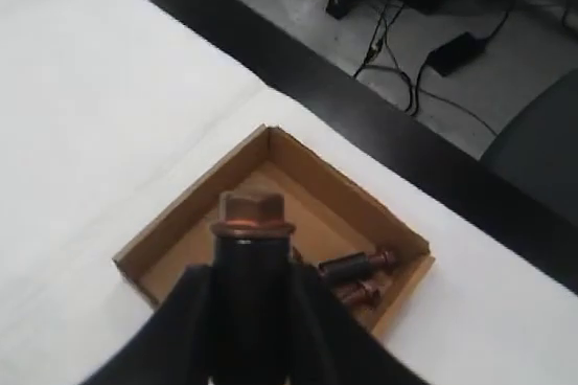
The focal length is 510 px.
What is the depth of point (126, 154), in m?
0.413
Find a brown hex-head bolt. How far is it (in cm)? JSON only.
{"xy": [249, 214], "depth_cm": 11.4}
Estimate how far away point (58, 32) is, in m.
0.475
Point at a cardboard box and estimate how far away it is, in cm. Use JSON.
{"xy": [340, 220], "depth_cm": 38.1}
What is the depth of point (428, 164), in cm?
42.5
